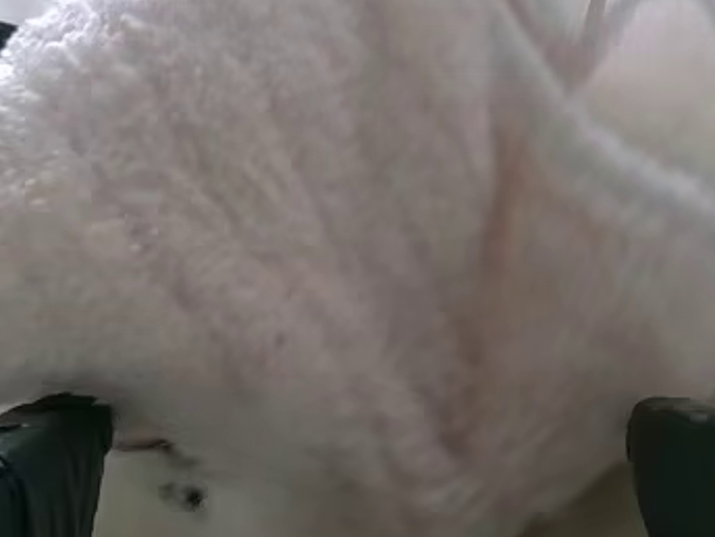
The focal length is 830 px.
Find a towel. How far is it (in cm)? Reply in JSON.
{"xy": [314, 261], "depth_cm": 8.5}
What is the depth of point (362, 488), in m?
0.094
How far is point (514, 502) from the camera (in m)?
0.098
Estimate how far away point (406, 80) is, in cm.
8.8
